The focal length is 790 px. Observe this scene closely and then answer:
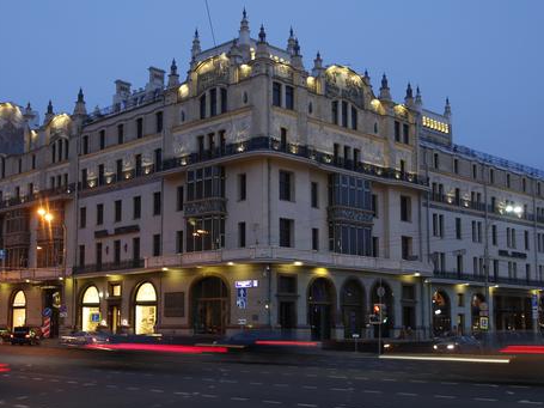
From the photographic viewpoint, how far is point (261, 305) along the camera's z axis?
2092 inches

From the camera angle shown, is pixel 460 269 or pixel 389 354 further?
pixel 460 269

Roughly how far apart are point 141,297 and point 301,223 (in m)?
14.8

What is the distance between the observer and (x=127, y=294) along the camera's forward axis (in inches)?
2485

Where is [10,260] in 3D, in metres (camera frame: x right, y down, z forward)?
(-25.40, 5.45, 76.14)

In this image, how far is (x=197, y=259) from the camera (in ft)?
183

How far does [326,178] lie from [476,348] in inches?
727

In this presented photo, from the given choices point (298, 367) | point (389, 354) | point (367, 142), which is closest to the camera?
point (298, 367)

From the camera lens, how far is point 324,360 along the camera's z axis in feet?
129

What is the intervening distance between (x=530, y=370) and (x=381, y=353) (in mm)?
20824

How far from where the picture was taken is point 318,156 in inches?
2314

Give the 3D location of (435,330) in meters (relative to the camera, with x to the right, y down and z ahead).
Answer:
(14.51, 11.23, 70.94)

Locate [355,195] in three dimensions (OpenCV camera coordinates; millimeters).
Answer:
(6425, -649, 61157)

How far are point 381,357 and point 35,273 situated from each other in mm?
39764

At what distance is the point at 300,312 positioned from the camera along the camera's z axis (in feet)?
182

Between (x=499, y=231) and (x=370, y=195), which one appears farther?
(x=499, y=231)

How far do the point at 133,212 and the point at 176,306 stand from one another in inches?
389

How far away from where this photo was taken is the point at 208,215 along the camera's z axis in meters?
56.7

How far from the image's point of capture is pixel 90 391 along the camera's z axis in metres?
22.8

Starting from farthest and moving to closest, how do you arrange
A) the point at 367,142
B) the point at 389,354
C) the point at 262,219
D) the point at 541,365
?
the point at 367,142 → the point at 262,219 → the point at 389,354 → the point at 541,365

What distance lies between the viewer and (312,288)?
188ft

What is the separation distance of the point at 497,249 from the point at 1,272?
4867cm
